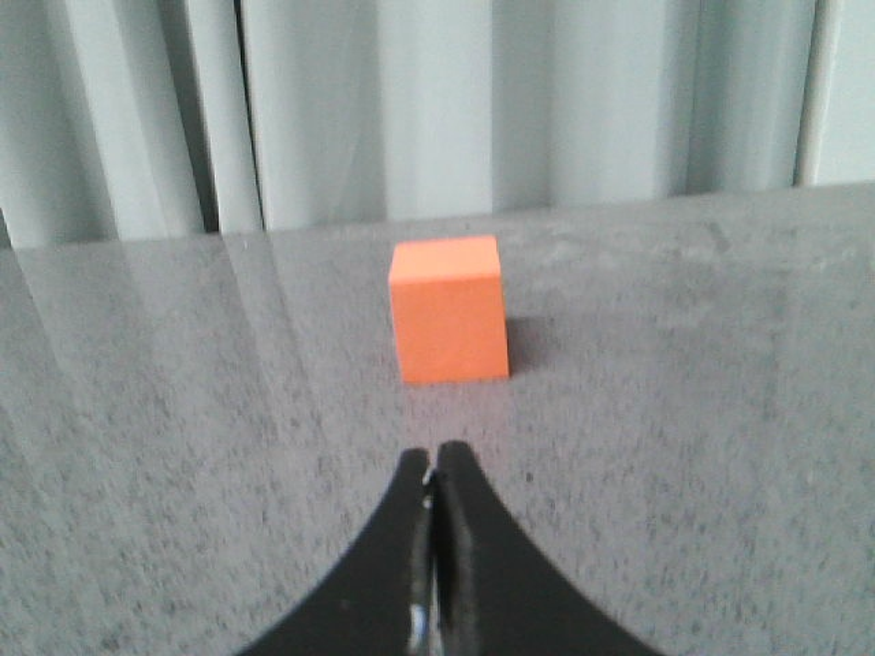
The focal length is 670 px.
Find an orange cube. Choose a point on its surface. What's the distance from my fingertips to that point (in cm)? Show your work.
Where the fingertips would meet: pixel (450, 496), depth ≈ 11.7 cm
Orange cube: pixel (445, 280), depth ≈ 34.6 cm
Forward = object depth − fingertip depth = 34.6 − 11.7 = 22.9 cm
Right of the fingertips ≈ 0.3 cm
Down from the fingertips ≈ -4.8 cm
Straight-line distance = √(forward² + right² + down²) = √(22.9² + 0.3² + (-4.8)²) = 23.4 cm
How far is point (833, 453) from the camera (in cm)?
29.0
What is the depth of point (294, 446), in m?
0.327
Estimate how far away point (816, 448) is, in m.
0.294
